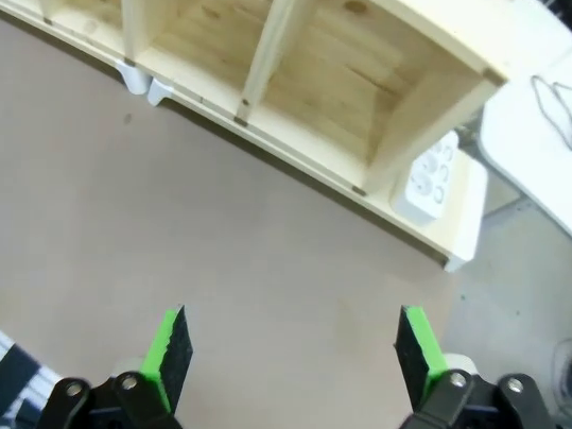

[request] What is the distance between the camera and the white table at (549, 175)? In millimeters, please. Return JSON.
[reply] {"value_mm": 811}
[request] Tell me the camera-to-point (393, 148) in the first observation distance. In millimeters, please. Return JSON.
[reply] {"value_mm": 474}
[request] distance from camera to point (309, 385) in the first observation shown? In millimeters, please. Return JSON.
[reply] {"value_mm": 481}
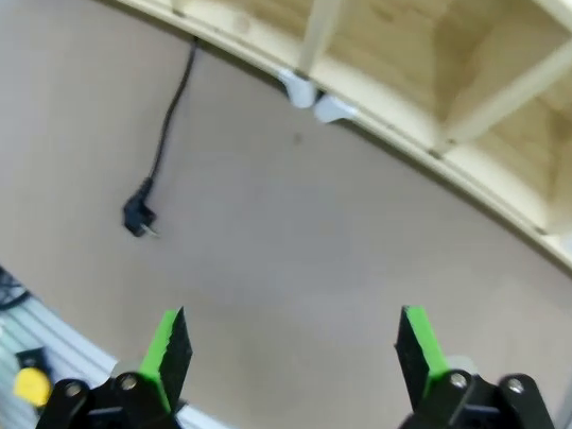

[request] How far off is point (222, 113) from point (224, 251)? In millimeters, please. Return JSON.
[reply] {"value_mm": 179}
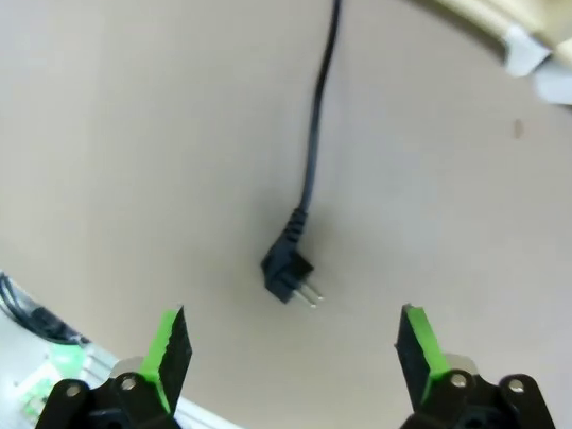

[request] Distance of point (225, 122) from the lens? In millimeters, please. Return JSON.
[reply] {"value_mm": 297}
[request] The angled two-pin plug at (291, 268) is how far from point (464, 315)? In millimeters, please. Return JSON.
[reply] {"value_mm": 157}
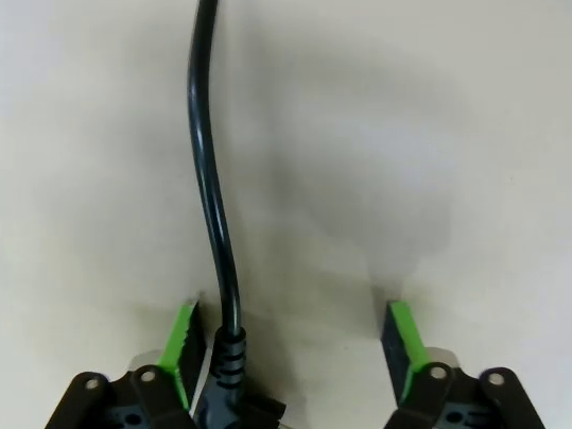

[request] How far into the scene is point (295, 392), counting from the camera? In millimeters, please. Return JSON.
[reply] {"value_mm": 163}
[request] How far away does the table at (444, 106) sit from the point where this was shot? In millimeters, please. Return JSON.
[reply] {"value_mm": 128}
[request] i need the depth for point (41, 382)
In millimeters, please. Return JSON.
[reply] {"value_mm": 168}
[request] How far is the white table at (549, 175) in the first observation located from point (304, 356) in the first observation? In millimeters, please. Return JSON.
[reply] {"value_mm": 771}
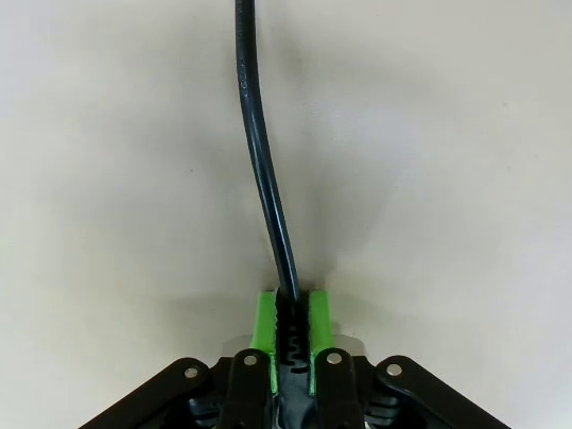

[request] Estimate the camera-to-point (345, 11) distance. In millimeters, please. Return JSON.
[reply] {"value_mm": 125}
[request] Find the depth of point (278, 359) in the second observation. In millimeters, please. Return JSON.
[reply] {"value_mm": 438}
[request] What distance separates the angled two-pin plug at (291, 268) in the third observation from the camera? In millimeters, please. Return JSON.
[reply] {"value_mm": 281}
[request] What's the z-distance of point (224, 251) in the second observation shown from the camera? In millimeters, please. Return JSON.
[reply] {"value_mm": 454}
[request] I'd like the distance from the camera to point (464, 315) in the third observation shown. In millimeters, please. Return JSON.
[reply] {"value_mm": 298}
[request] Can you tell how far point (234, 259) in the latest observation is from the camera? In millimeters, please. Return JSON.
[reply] {"value_mm": 152}
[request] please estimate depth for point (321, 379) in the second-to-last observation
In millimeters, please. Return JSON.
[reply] {"value_mm": 161}
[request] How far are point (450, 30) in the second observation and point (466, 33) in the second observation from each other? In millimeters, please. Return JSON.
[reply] {"value_mm": 23}
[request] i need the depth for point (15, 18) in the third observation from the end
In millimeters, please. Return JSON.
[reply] {"value_mm": 300}
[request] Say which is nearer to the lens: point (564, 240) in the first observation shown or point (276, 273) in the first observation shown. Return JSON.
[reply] {"value": "point (276, 273) in the first observation shown"}
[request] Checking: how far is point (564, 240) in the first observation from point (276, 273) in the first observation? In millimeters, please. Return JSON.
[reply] {"value_mm": 2450}
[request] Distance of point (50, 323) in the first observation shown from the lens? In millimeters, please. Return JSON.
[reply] {"value_mm": 411}
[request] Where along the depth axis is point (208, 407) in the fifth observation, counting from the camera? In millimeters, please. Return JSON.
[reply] {"value_mm": 99}
